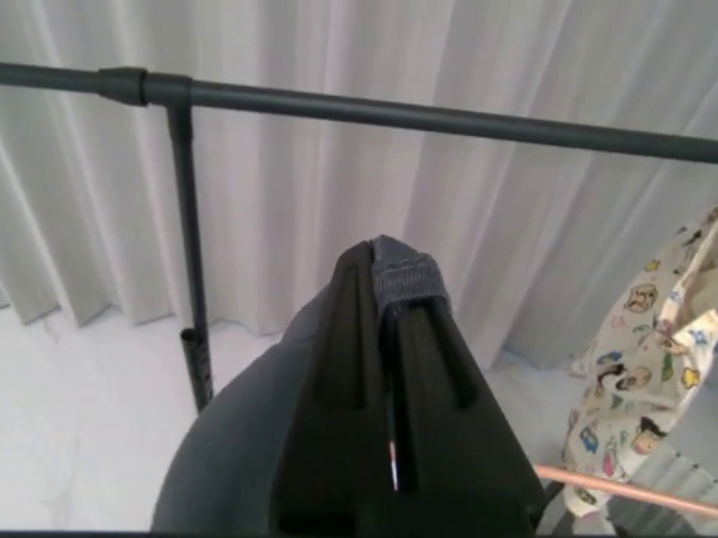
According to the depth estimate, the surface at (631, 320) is 0.733 metres from the camera.
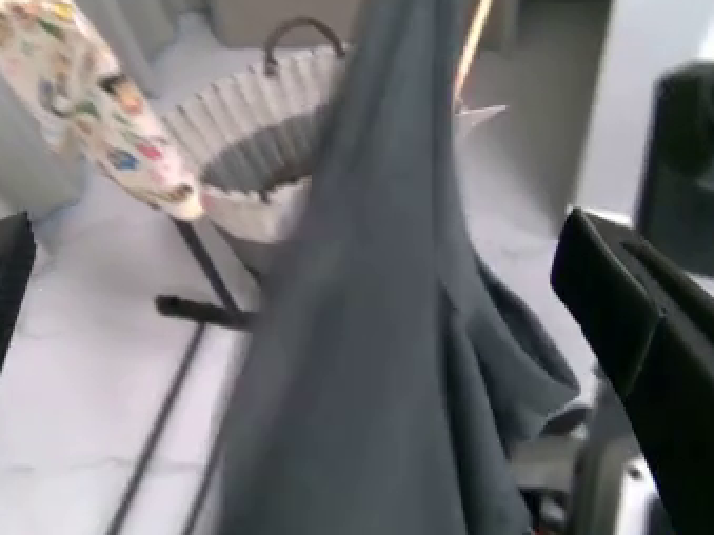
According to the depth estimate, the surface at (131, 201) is 1.639 metres from the camera.
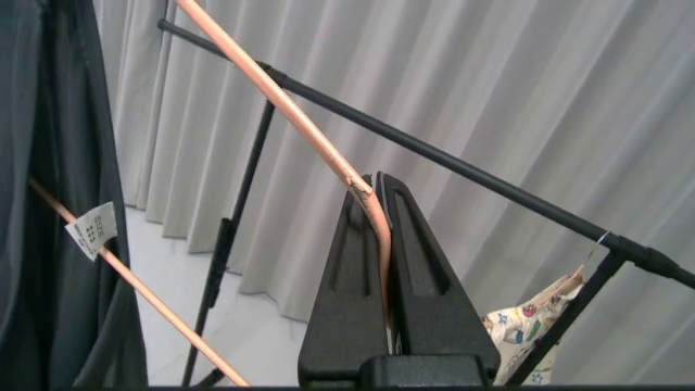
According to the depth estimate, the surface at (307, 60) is 1.289 metres from the camera.
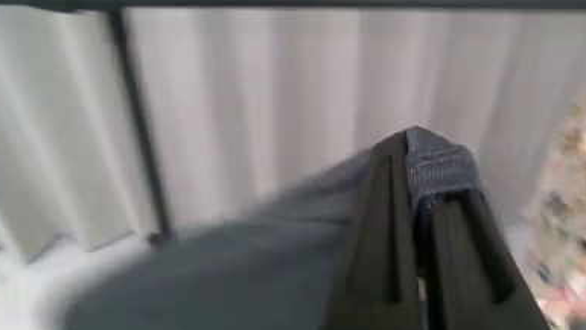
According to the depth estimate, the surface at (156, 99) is 1.316 metres from the camera.
